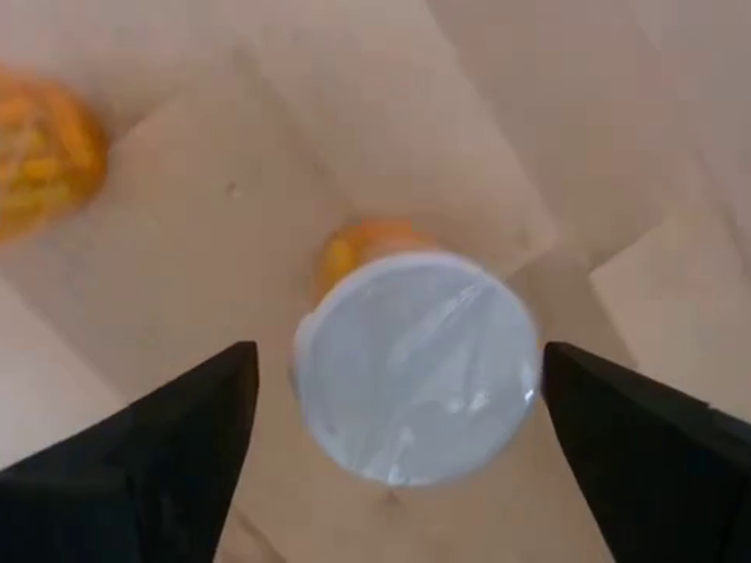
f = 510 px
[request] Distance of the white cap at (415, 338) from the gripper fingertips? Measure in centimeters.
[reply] 1.4
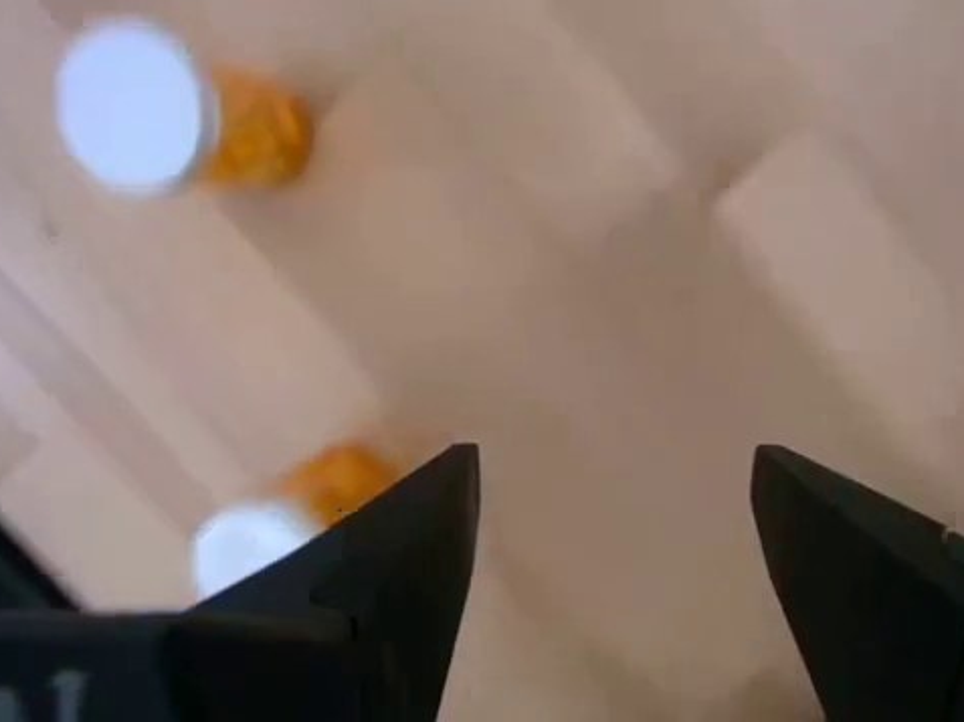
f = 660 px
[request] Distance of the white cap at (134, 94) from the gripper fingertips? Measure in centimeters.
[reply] 17.2
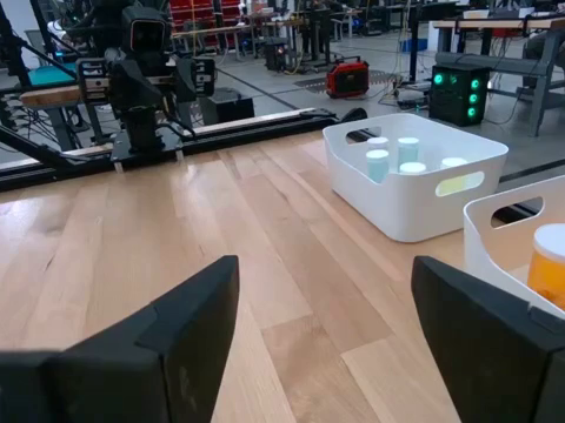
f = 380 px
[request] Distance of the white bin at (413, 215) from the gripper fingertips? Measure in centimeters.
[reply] 29.1
